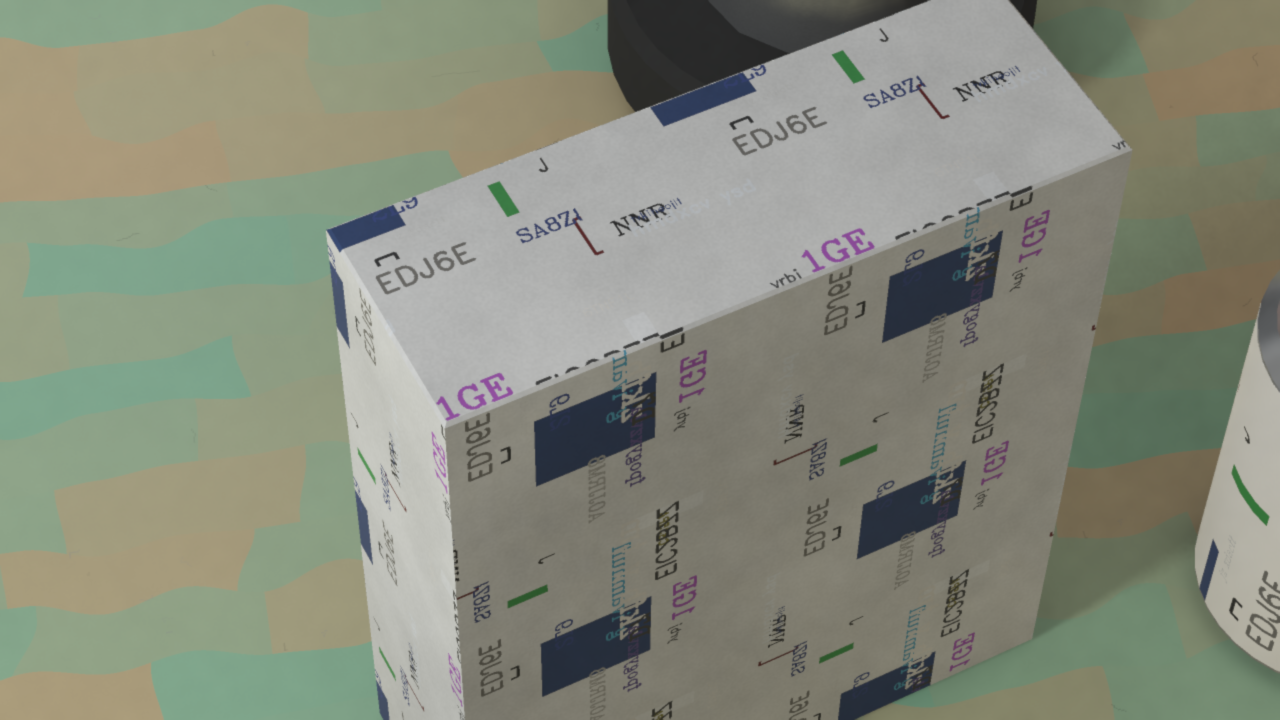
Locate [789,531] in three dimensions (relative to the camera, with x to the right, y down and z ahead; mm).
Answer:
(35, 40, 715)

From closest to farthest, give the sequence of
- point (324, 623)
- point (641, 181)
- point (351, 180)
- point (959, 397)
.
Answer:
point (641, 181), point (959, 397), point (324, 623), point (351, 180)

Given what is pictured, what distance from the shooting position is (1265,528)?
2.543ft

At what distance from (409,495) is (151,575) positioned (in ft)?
0.600

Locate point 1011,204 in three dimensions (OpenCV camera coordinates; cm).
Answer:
(8.0, -3.4, 65.7)

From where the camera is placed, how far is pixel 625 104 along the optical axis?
94.0 cm

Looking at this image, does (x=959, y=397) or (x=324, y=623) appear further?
(x=324, y=623)

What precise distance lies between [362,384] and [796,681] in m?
0.161

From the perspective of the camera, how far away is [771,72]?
677mm

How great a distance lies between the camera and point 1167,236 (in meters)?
0.909

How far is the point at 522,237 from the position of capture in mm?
647

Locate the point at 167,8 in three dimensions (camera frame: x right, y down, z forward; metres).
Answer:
(-0.149, -0.111, 0.963)

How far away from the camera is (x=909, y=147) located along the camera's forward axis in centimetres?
66.3

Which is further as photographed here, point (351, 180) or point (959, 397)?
point (351, 180)

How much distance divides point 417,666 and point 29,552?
0.154 metres

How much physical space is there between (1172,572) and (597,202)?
25.6cm

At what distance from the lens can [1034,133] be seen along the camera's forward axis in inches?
26.23

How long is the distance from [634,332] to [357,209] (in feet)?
0.971

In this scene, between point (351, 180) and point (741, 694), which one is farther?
point (351, 180)

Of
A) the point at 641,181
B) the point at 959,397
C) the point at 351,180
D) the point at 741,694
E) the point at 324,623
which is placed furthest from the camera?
the point at 351,180

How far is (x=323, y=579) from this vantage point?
831mm

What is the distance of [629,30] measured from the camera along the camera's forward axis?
914mm

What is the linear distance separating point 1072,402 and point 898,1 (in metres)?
0.199
